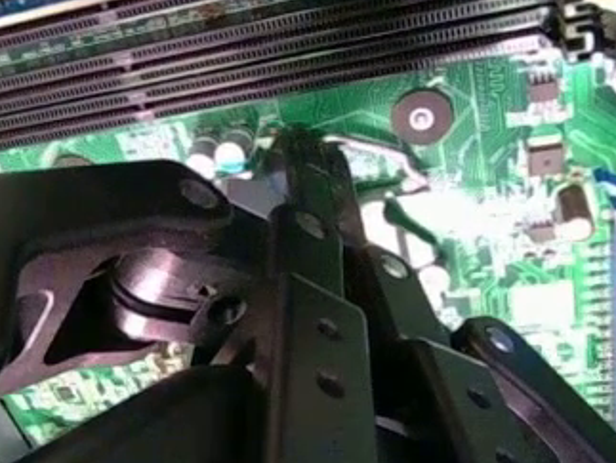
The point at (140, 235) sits 9.8 cm from the camera.
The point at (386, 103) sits 15.0 cm from the camera.
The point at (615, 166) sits 15.3 cm from the camera.
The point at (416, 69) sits 13.8 cm from the camera.
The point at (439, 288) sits 17.2 cm from the camera.
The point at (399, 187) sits 16.0 cm from the camera.
